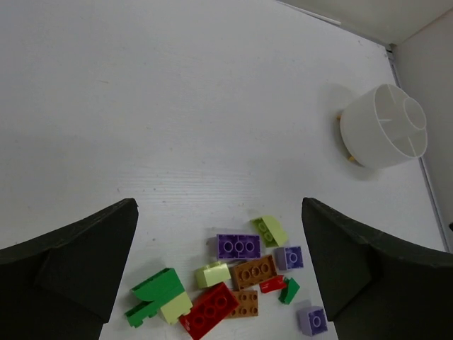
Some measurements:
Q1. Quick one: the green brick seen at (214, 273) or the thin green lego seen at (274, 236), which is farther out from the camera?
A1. the thin green lego

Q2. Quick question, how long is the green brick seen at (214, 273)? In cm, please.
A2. 4.1cm

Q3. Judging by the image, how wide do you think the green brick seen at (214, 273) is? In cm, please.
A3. 2.2cm

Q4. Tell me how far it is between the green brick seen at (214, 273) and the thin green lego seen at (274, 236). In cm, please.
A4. 9.9cm

